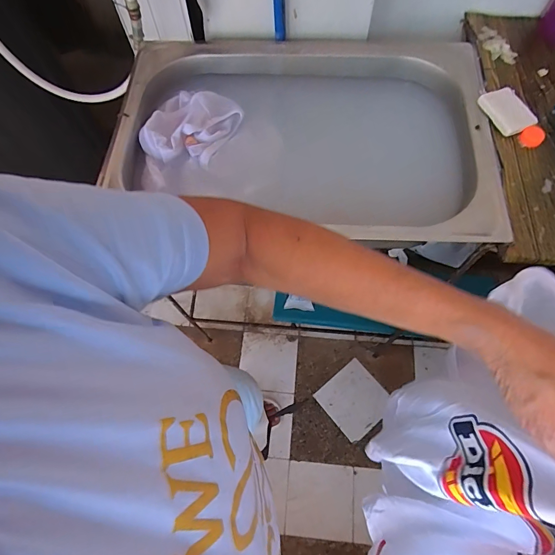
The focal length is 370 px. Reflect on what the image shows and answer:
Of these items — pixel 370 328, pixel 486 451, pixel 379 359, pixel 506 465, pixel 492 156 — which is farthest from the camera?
pixel 379 359

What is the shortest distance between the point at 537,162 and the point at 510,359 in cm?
45.6

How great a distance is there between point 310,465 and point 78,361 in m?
1.139

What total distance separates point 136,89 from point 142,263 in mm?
558

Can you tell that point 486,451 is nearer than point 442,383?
Yes

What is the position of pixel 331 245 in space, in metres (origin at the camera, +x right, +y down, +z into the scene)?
(0.044, -0.027, 0.295)

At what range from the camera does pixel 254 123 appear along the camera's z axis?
744 millimetres

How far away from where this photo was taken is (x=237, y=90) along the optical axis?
2.304 ft

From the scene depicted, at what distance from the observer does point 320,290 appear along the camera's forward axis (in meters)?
0.296

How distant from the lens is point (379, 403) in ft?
3.949

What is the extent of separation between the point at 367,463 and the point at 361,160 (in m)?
0.903

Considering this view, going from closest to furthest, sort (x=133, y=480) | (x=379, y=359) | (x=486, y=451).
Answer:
(x=133, y=480), (x=486, y=451), (x=379, y=359)

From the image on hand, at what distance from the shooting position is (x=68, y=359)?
0.161 metres

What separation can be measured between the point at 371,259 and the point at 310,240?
5.0 centimetres

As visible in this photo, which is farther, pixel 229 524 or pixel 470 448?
pixel 470 448

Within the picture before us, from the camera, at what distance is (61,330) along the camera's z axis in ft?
0.533

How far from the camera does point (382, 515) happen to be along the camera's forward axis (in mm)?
691

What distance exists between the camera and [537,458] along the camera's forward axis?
31.2 centimetres

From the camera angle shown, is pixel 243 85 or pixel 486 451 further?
pixel 243 85

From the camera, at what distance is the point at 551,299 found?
39.5 centimetres

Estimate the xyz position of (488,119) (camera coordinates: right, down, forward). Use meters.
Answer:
(0.333, -0.249, 0.574)

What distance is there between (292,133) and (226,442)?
2.165 feet

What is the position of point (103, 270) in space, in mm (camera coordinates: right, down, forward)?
(-92, -4, 192)
